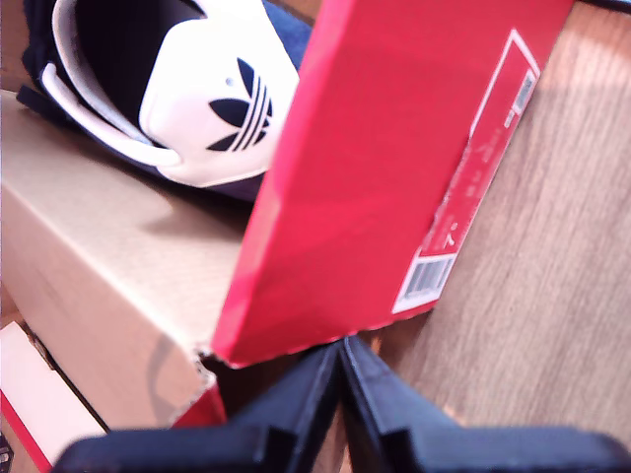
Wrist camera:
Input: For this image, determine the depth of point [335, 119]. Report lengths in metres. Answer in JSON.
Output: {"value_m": 0.076}
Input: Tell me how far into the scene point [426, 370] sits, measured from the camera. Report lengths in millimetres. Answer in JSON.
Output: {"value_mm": 182}
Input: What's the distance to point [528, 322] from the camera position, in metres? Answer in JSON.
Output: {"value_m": 0.160}
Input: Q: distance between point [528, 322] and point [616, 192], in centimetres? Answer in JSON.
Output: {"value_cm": 5.2}
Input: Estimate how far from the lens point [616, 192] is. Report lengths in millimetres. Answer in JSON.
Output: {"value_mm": 145}
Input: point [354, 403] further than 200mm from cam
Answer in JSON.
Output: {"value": false}
